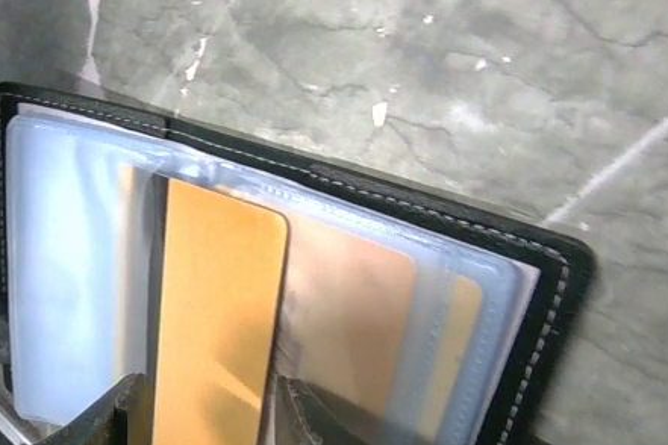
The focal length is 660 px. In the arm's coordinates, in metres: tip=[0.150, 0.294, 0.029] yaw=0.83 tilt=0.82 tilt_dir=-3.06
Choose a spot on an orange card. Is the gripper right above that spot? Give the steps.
Orange card: at (221, 330)
Going straight down, the gripper lands at: (256, 368)
Gap right in the picture ≈ -0.010 m
Gap up in the picture ≈ 0.007 m
Picture right, in the arm's axes = (cos(yaw), sin(yaw)) = (cos(0.83), sin(0.83)) = (0.675, 0.738)
Picture up, in the arm's axes = (-sin(yaw), cos(yaw)) = (-0.738, 0.675)
Move = gap right × picture right + gap up × picture up = -0.010 × (0.675, 0.738) + 0.007 × (-0.738, 0.675) = (-0.012, -0.003) m
Target = tip + move = (0.150, 0.294) + (-0.012, -0.003) = (0.138, 0.291) m
Distance to move = √((-0.012)² + (-0.003)²) = 0.012 m
Lined up (within 0.02 m)? 0.012 < 0.02, so yes
